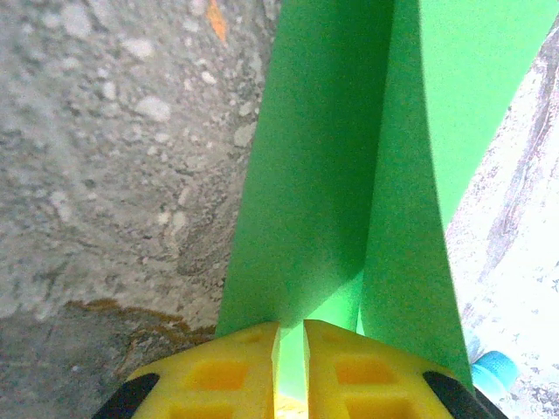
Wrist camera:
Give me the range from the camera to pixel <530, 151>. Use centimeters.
16.2 cm
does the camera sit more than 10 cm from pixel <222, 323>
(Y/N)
N
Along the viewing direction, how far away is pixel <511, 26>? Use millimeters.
94 mm
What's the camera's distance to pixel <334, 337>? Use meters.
0.078 m
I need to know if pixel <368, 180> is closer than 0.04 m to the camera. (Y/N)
N
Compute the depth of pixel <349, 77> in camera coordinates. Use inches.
2.5 in
